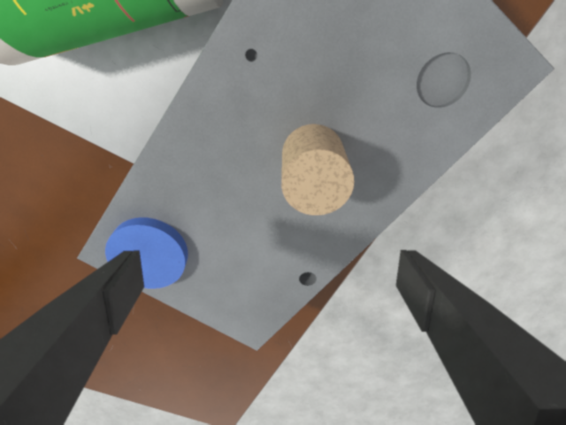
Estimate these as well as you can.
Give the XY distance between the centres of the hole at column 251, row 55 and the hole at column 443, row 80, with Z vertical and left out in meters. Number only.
0.08

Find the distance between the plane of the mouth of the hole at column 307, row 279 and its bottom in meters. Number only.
0.01

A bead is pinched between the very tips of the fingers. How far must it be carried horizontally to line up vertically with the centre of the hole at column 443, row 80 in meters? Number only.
0.09

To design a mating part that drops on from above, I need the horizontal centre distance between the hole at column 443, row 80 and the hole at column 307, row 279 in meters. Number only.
0.12

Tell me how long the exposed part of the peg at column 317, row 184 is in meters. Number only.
0.03

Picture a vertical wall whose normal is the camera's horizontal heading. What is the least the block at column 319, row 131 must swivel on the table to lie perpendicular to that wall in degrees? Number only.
36

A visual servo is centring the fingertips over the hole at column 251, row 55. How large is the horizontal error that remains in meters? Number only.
0.07

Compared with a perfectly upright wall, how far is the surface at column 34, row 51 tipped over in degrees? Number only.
24

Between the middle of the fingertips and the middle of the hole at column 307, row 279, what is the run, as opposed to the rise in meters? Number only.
0.06

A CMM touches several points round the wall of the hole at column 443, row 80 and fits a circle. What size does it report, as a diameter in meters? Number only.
0.02

